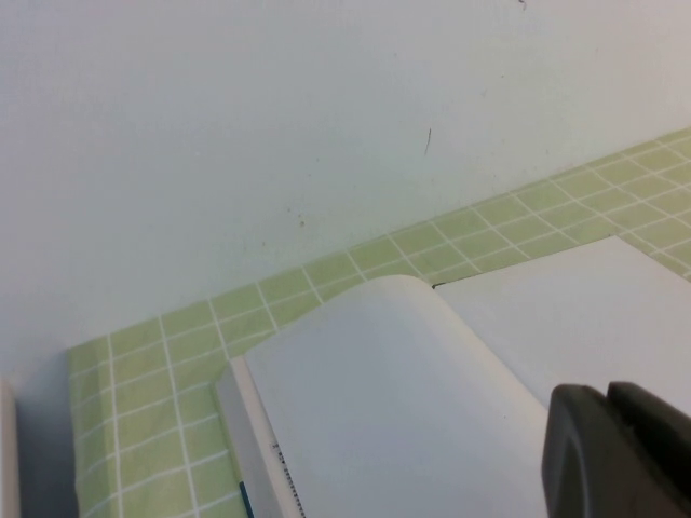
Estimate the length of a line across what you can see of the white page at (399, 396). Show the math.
Real span ~ 19.3 cm
Endpoints: (262, 398), (531, 395)
Span in the image = sqrt((531 - 262)**2 + (398 - 395)**2) = 269 px
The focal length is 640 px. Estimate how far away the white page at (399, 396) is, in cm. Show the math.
Depth = focal length * real span / span in the image = 640 * 19.3 / 269 = 45.9 cm
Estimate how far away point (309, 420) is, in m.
0.455
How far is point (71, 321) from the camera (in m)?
0.594
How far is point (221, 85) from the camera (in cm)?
53.6
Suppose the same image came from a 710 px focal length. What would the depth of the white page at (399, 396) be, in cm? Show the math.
Depth = focal length * real span / span in the image = 710 * 19.3 / 269 = 50.9 cm
